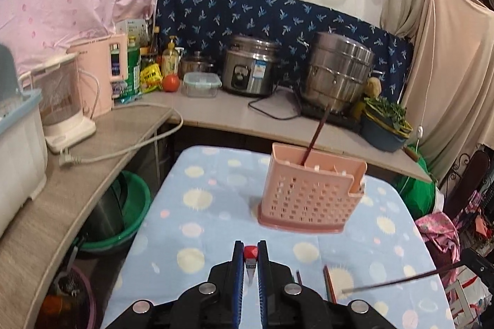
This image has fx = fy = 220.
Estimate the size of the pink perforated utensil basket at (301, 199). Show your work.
Physical span ≈ 15.9 cm
Edges: (304, 232), (322, 151)
Span in pixels = sqrt((322 - 304)^2 + (232 - 151)^2) = 83 px
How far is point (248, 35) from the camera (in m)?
0.906
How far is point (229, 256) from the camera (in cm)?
34.8
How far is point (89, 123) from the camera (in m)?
0.424
